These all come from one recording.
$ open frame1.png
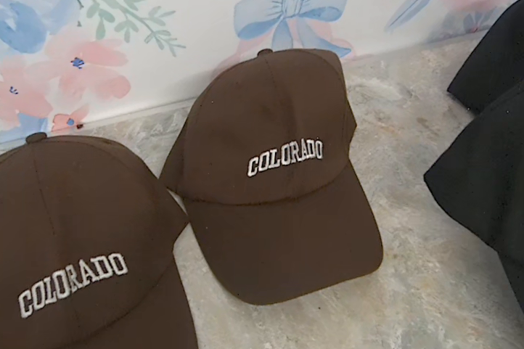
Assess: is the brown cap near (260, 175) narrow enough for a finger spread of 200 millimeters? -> Yes.
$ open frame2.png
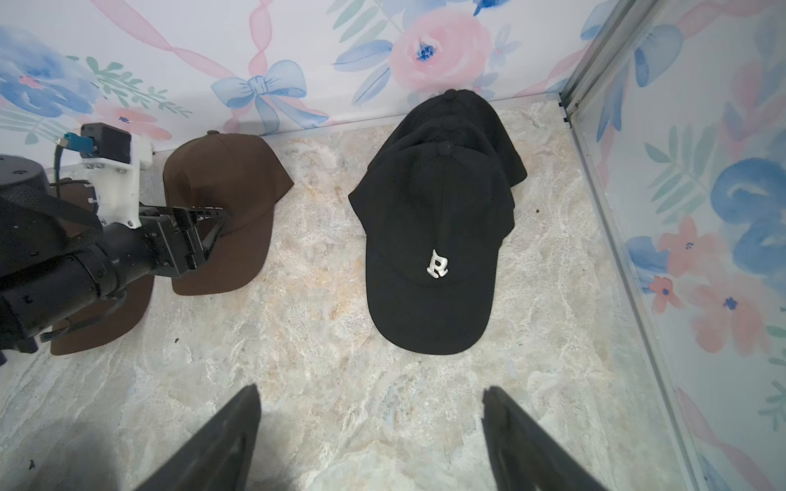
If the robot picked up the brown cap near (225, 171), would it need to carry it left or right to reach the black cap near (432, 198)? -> Right.
